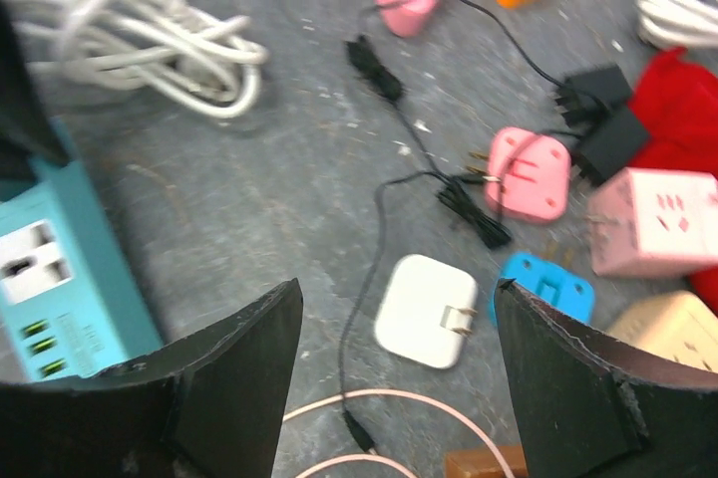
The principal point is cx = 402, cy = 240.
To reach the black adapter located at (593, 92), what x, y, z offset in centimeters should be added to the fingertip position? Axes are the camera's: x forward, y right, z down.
(17.3, 14.5, -12.8)
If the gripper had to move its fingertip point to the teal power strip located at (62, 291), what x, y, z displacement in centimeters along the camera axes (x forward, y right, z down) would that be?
(6.4, -16.9, 0.9)
